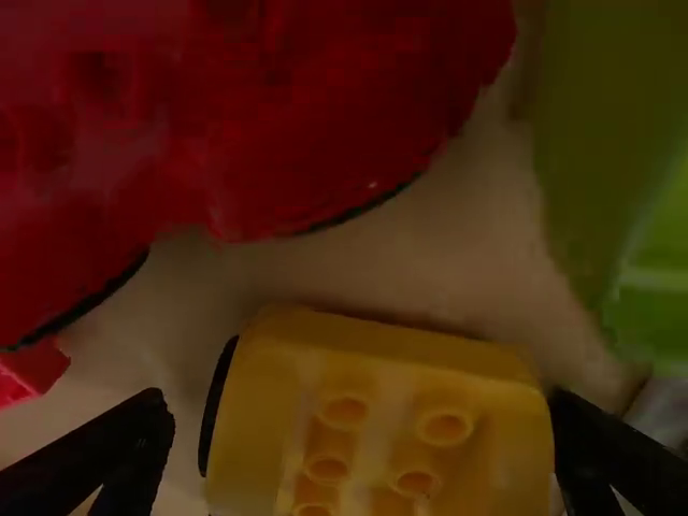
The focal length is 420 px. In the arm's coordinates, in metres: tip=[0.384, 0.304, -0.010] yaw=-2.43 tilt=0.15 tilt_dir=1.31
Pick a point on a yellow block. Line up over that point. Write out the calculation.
Yellow block: at (382, 430)
Going straight down, the gripper lands at: (355, 414)
Gap right in the image ≈ 0.006 m
Gap up in the image ≈ 0.017 m, ignoring height (the point only appears below the landing spot because of the viewpoint)
Image right, in the arm's axes = (cos(yaw), sin(yaw)) = (cos(-2.43), sin(-2.43)) = (-0.757, -0.653)
Image up, in the arm's axes = (-sin(yaw), cos(yaw)) = (0.653, -0.757)
Move = gap right × image right + gap up × image up = 0.006 × (-0.757, -0.653) + 0.017 × (0.653, -0.757) = (0.007, -0.017) m
Goal = tip + move = (0.384, 0.304) + (0.007, -0.017) = (0.391, 0.287) m
Distance to move = √(0.007² + (-0.017)²) = 0.018 m
Lined up before the move (within 0.02 m)? 0.018 < 0.02, so yes
